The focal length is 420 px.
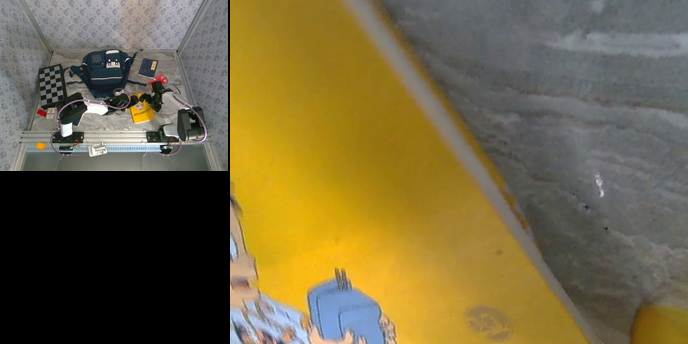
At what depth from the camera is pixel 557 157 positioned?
0.084 m

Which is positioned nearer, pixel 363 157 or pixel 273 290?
pixel 363 157

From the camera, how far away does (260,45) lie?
0.074 metres

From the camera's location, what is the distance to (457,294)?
3.49 inches

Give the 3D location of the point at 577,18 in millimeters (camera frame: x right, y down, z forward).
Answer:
(20, -26, 72)

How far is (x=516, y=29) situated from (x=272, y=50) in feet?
0.147

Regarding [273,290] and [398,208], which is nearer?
[398,208]

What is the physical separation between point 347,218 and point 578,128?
5.0 cm

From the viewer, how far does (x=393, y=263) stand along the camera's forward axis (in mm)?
89

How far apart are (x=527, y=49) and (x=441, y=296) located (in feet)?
0.175

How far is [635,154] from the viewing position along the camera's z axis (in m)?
0.080

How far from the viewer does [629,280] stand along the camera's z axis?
0.092 m

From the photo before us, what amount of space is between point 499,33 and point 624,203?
4.1 centimetres

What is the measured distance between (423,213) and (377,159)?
14 millimetres

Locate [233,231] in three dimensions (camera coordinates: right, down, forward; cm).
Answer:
(-5.6, 1.5, 9.8)

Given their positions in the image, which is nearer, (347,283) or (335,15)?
(335,15)

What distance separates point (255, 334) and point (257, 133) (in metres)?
0.067

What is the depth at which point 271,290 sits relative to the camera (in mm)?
105

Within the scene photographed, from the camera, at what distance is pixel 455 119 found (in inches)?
3.37

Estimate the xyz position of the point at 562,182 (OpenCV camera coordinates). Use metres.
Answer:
(0.021, 0.002, 0.086)

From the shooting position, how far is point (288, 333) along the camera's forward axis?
112mm
